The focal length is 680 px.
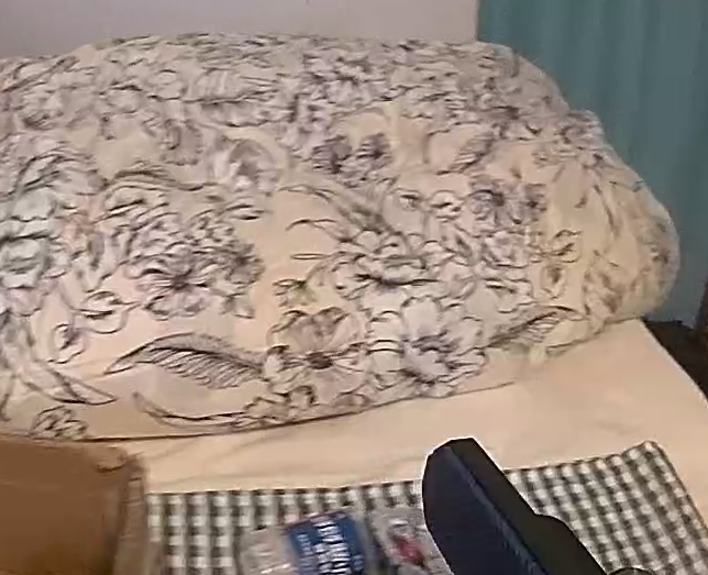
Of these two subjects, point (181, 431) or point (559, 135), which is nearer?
point (181, 431)

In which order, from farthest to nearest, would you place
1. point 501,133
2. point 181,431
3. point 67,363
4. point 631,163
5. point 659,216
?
point 631,163, point 659,216, point 501,133, point 181,431, point 67,363

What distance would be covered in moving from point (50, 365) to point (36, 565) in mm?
175

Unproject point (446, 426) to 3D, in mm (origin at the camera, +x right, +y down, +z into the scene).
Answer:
(96, 134, 660)

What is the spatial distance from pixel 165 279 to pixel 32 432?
0.182m

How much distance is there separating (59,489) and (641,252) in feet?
2.279

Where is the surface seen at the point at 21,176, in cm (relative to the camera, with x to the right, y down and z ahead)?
(-31.7, -10.8, 59.1)

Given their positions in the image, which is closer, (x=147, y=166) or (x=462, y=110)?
(x=147, y=166)

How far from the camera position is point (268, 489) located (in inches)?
22.04

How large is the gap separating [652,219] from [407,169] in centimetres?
35.8

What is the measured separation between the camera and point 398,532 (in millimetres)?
449

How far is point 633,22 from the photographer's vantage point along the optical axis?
133.9cm

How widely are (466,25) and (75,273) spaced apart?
0.965 meters

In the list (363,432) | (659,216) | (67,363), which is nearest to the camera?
(67,363)

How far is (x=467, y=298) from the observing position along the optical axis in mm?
672

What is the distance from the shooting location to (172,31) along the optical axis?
3.743ft

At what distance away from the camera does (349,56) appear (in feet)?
2.836

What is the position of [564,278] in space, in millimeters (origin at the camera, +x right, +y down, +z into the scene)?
(237, -7, 734)

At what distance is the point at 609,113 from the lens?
1.443 m

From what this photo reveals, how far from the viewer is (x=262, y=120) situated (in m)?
0.769

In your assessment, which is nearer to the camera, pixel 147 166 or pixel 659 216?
pixel 147 166

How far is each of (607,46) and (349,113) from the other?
2.801 feet

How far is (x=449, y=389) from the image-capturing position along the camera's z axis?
0.685m
